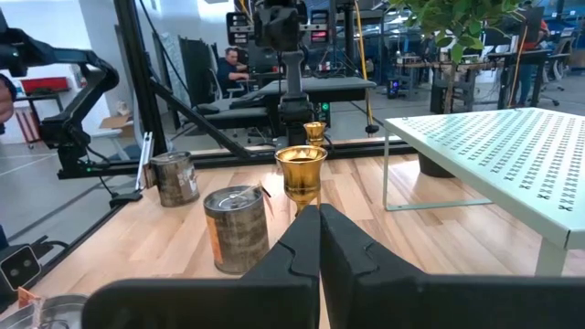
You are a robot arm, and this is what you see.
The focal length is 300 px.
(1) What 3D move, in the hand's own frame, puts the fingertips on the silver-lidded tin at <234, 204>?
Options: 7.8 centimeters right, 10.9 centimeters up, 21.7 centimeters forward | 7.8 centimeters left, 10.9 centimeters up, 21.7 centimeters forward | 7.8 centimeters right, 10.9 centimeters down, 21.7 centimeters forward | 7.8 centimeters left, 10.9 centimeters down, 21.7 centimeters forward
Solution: 7.8 centimeters left, 10.9 centimeters down, 21.7 centimeters forward
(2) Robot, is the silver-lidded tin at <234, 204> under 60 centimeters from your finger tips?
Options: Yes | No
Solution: Yes
